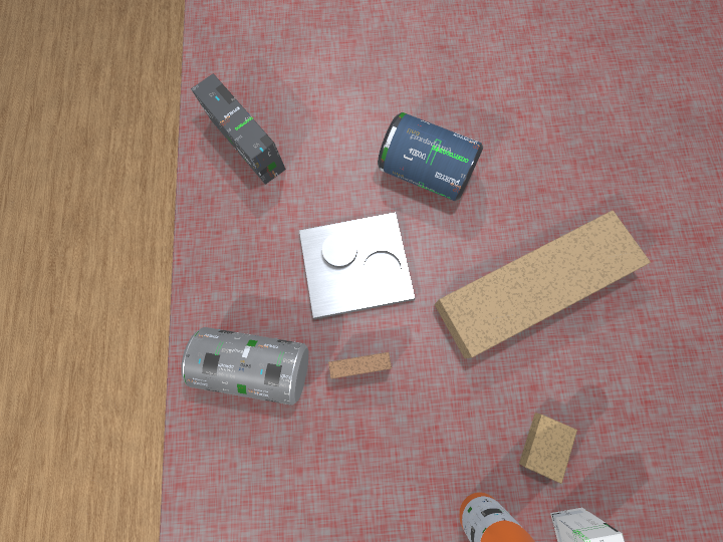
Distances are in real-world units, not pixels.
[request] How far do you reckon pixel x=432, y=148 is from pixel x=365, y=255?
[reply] around 5.8 in
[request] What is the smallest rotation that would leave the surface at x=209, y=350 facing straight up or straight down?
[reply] around 15°
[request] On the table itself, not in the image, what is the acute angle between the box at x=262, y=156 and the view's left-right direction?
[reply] around 50°
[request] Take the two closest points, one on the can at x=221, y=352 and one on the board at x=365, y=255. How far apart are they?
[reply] around 1.4 in
